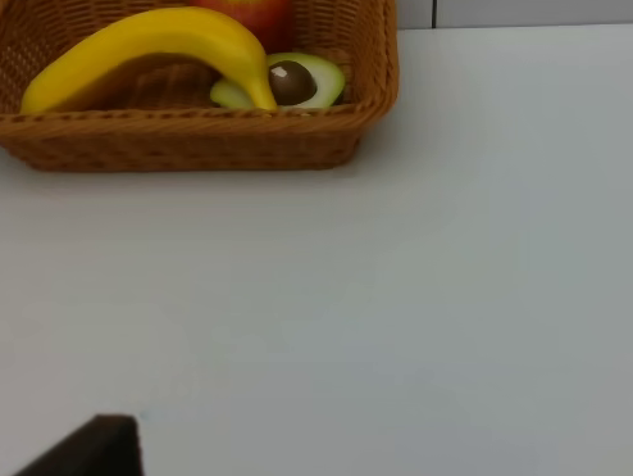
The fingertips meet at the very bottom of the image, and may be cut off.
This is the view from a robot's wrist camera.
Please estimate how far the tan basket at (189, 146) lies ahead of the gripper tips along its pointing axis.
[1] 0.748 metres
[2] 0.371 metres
2
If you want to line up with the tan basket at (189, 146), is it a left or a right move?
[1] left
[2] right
1
